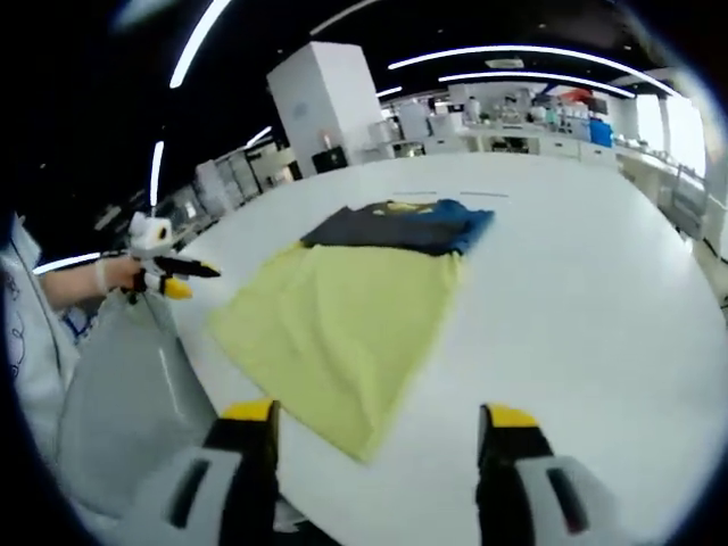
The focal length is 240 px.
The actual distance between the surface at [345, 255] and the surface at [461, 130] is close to 254 cm.
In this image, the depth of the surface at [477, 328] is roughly 20 cm.
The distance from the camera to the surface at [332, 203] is 67 cm.
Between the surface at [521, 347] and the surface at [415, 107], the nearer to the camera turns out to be the surface at [521, 347].
